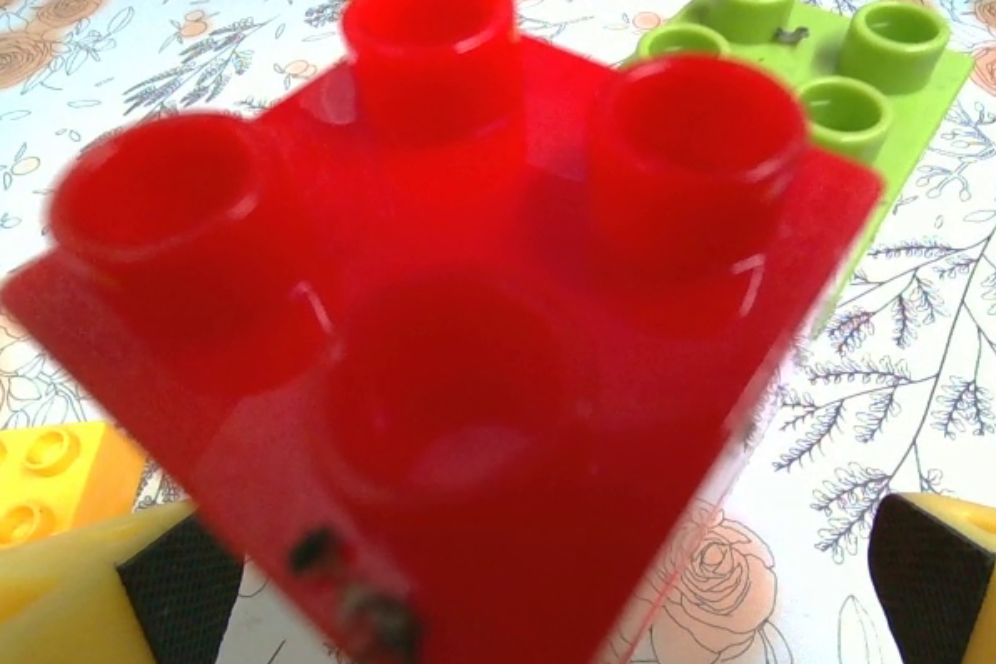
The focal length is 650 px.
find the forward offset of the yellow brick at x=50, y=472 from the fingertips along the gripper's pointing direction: 36 mm.
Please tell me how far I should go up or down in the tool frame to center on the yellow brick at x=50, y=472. Down 23 mm.
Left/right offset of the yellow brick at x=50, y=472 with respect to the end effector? Left 105 mm.
